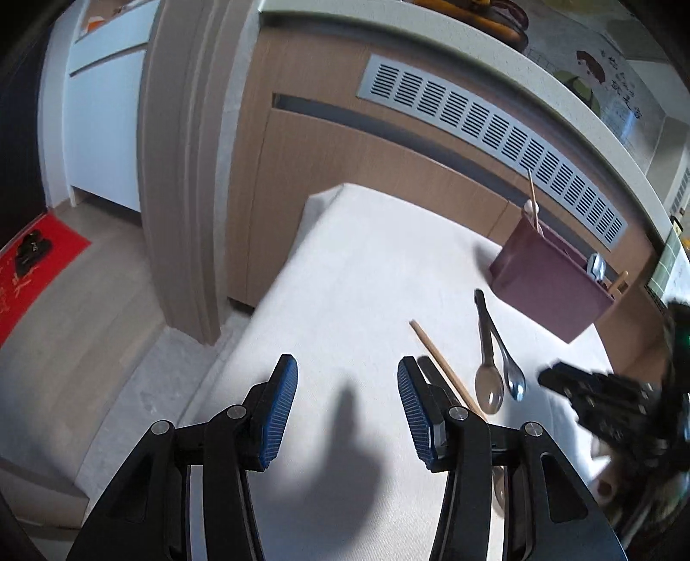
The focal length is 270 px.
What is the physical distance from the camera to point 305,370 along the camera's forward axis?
0.553 ft

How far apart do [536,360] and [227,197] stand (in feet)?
1.950

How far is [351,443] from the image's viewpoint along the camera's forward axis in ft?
0.463

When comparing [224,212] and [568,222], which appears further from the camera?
[224,212]

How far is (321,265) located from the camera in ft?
0.811

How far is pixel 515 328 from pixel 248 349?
0.293 m

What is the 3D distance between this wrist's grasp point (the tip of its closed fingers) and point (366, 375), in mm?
55

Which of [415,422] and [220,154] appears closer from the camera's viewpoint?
[415,422]

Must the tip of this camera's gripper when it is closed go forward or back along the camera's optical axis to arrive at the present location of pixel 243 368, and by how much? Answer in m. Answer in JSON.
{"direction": "forward", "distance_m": 0.025}

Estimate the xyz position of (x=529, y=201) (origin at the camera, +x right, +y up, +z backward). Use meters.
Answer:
(0.243, 0.119, -0.274)

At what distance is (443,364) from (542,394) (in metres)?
0.139

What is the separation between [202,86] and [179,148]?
0.341 feet

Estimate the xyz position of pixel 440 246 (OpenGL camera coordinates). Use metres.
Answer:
(0.132, 0.063, -0.350)

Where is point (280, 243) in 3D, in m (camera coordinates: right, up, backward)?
(-0.137, 0.101, -0.542)

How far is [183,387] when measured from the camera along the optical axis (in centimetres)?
56.2

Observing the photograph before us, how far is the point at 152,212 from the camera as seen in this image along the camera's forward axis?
0.395 meters

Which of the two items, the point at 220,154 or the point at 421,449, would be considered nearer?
the point at 421,449

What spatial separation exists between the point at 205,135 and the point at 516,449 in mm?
467

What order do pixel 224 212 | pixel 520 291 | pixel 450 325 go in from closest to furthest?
1. pixel 450 325
2. pixel 520 291
3. pixel 224 212

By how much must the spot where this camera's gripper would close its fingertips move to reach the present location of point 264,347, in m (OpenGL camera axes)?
(-0.055, -0.003, -0.041)

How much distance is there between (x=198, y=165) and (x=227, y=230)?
0.727 feet

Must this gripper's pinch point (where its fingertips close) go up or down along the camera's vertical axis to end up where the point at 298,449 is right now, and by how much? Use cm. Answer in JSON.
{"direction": "down", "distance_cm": 5.5}

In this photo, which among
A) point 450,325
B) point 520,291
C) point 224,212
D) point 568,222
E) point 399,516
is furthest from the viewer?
point 224,212

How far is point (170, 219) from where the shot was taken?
0.398m

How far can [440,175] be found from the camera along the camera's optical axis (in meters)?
0.383

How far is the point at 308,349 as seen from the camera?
181 millimetres

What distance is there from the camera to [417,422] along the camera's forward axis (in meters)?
0.079
